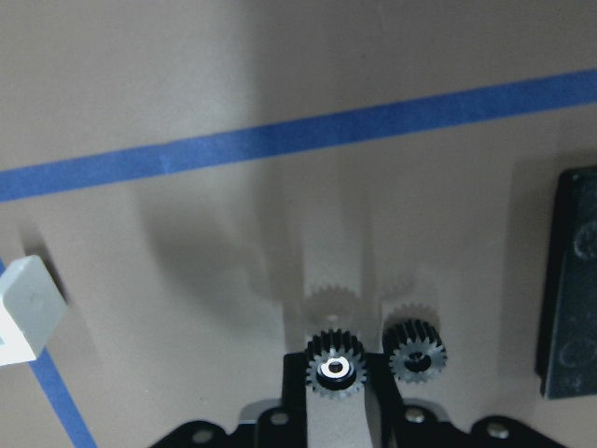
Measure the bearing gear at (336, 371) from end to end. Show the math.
Real size ≈ 2.3 cm
Edges: (336, 330), (336, 398)
Size in pixels = 398 - 330 = 68 px
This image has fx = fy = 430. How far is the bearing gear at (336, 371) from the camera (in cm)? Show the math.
Distance = focal length · real size / size in pixels = 430 · 2.3 / 68 = 14.5 cm
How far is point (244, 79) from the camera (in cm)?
12.5
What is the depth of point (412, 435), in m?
0.105
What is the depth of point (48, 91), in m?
0.126
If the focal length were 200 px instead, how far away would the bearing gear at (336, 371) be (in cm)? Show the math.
Distance = focal length · real size / size in pixels = 200 · 2.3 / 68 = 6.8 cm
